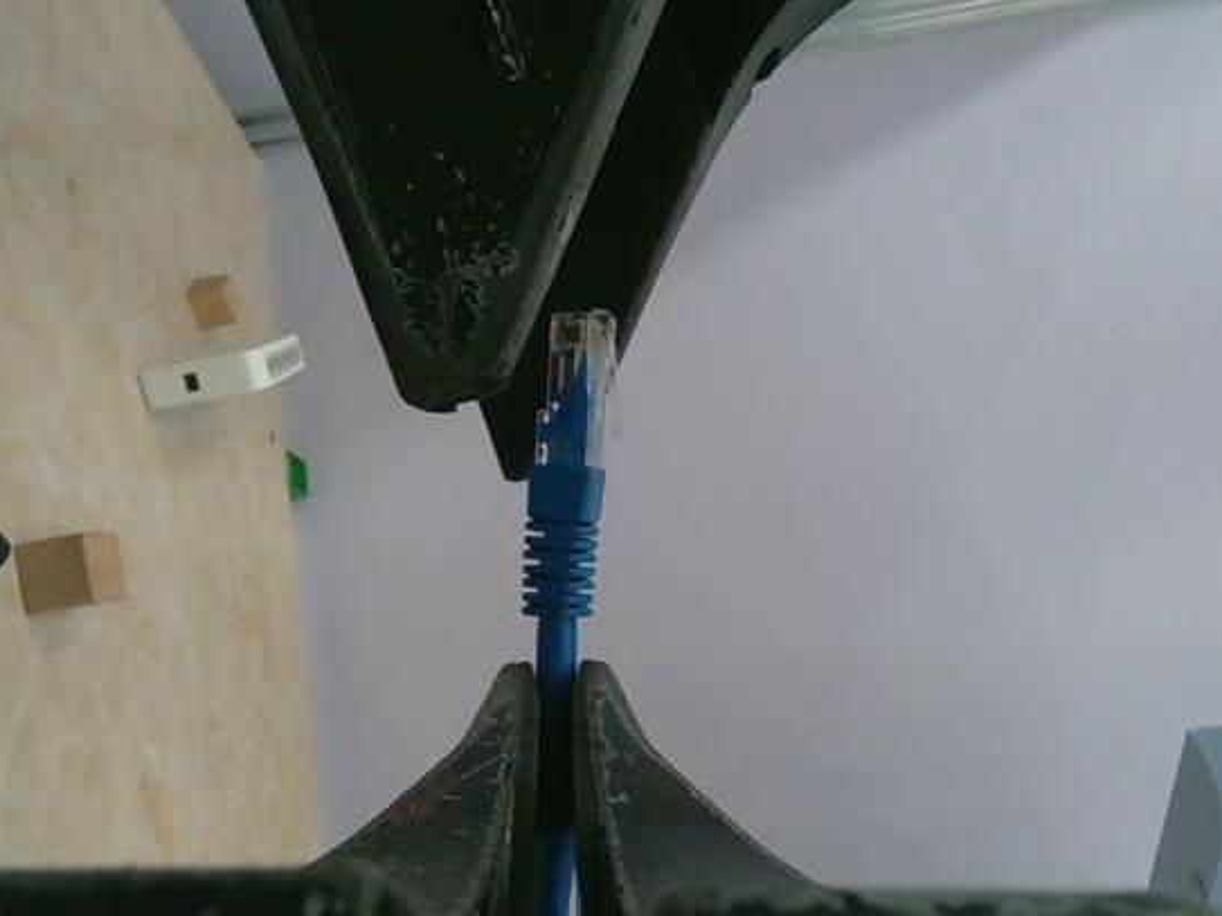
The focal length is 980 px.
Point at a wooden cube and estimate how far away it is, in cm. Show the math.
Location: (66, 566)
Endpoints: (64, 535), (76, 606)
Size in the image = √((76 - 64)² + (606 - 535)²) = 72 px
Real size ≈ 3.0 cm
Distance from the camera = focal length × real size / size in the image = 980 × 3.0 / 72 = 40.8 cm
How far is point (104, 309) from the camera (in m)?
0.513
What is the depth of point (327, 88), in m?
0.107
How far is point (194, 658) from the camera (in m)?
0.553
